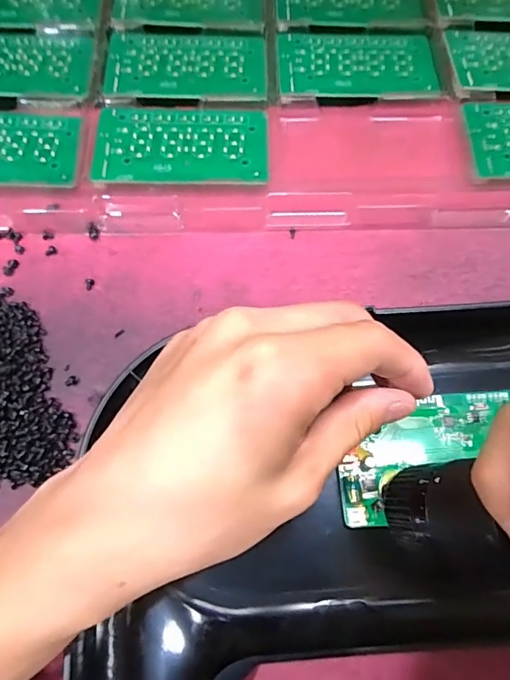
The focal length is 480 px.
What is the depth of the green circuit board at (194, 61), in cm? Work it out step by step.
Edges: (105, 64), (266, 68)
Actual size ≈ 10.8 cm
Apparent size = √((266 − 105)² + (68 − 64)²) = 161 px
Depth = focal length × actual size ÷ apparent size = 480 × 10.8 ÷ 161 = 32.2 cm
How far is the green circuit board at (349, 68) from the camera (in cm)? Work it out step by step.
Edges: (277, 65), (435, 68)
Actual size ≈ 10.7 cm
Apparent size = √((435 − 277)² + (68 − 65)²) = 158 px
Depth = focal length × actual size ÷ apparent size = 480 × 10.7 ÷ 158 = 32.5 cm
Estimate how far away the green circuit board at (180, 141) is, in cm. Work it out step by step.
Edges: (94, 144), (268, 149)
Actual size ≈ 10.8 cm
Apparent size = √((268 − 94)² + (149 − 144)²) = 174 px
Depth = focal length × actual size ÷ apparent size = 480 × 10.8 ÷ 174 = 29.8 cm
